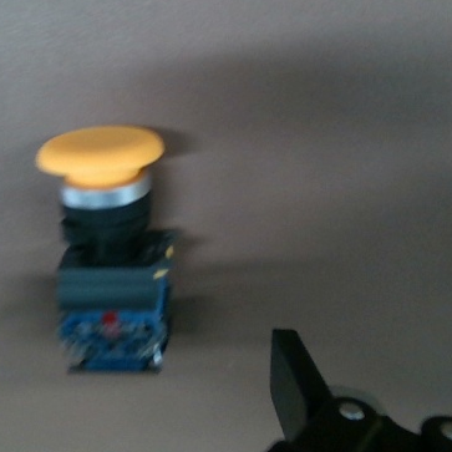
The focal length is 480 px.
* **length of the yellow button at (101, 151):** 41 millimetres
* **the yellow button at (101, 151) depth:** 150 millimetres
